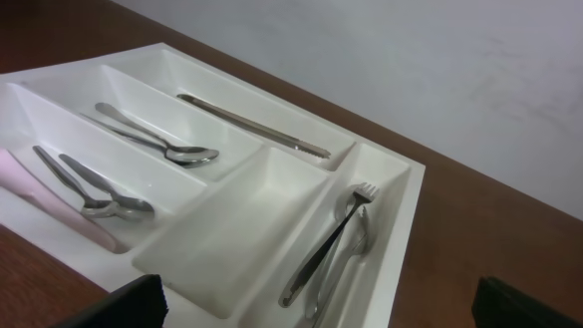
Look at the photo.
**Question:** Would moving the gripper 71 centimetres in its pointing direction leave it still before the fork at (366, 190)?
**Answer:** No.

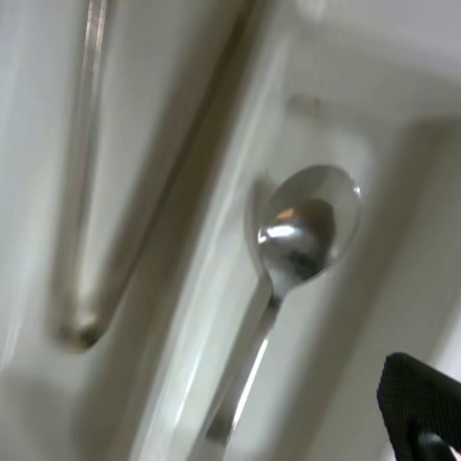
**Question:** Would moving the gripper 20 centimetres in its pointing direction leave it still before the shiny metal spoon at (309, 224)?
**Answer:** No.

